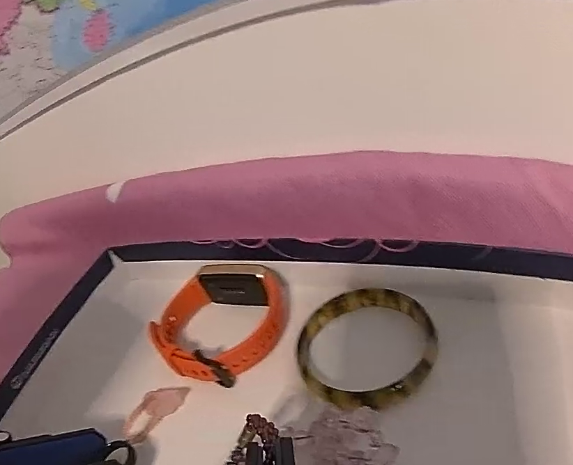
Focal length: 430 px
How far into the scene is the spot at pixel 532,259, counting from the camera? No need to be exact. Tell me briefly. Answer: 16 centimetres or so.
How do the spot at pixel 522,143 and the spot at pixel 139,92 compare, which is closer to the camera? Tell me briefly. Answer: The spot at pixel 522,143, it seems.
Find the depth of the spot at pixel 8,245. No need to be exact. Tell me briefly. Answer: 48 centimetres from the camera.
